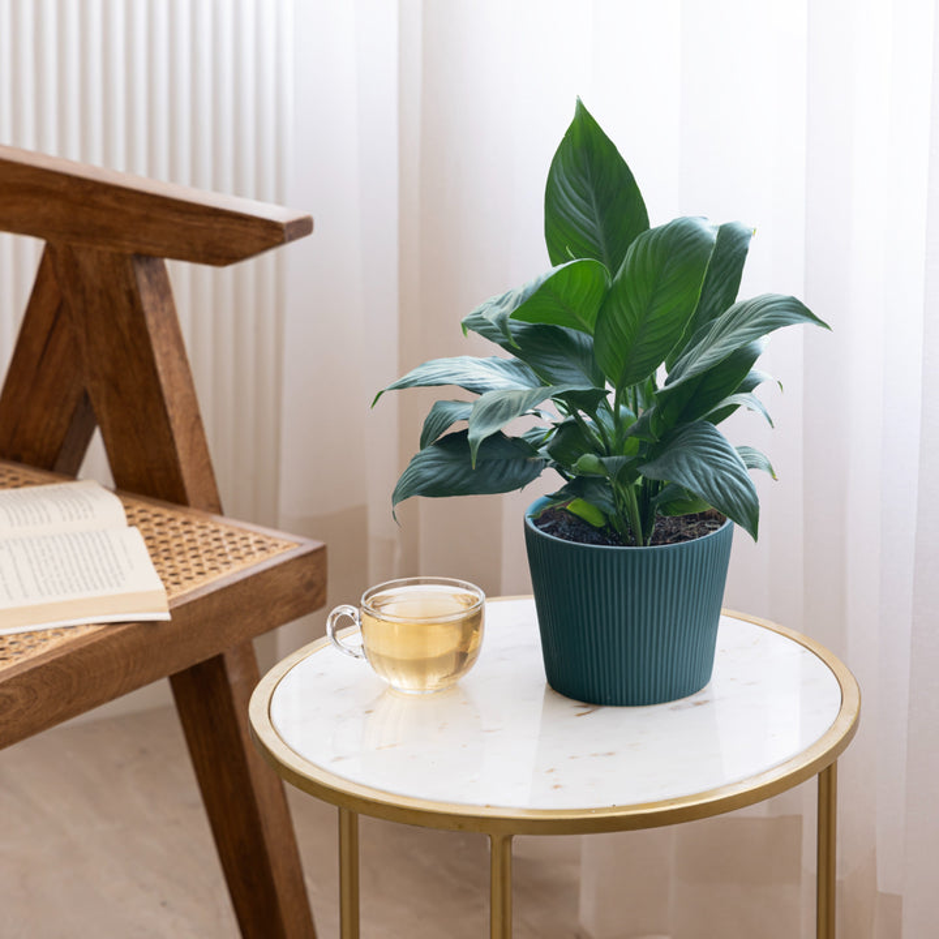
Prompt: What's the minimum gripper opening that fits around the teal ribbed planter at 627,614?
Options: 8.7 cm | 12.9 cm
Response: 12.9 cm

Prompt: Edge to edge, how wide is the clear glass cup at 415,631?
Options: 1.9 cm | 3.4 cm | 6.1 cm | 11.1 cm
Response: 11.1 cm

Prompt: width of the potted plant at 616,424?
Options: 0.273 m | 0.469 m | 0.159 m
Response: 0.273 m

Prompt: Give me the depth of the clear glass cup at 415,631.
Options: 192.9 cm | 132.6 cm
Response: 132.6 cm

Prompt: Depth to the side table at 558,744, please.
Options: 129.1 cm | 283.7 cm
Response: 129.1 cm

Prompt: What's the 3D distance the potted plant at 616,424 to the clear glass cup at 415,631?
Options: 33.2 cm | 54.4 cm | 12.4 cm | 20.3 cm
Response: 20.3 cm

